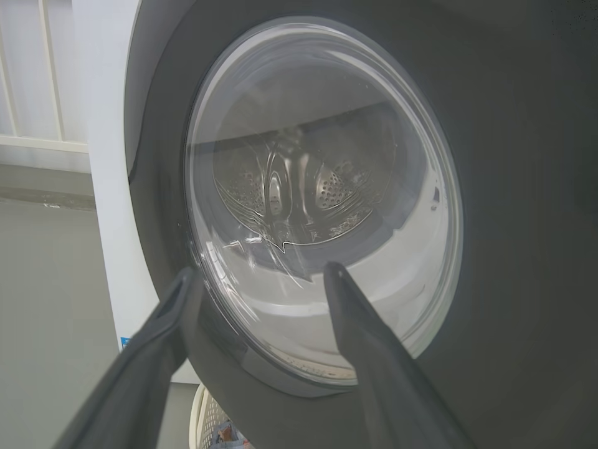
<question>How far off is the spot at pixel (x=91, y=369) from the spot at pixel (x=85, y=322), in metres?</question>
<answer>About 0.142 metres</answer>
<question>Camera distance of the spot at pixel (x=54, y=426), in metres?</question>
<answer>About 0.471 metres</answer>
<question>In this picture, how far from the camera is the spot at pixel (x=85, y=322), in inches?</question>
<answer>About 26.4 inches</answer>
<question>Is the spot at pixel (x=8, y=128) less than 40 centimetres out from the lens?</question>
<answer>No</answer>
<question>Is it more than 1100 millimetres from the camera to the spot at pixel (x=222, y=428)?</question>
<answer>No</answer>
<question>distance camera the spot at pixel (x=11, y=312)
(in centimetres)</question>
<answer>About 64.9 centimetres</answer>
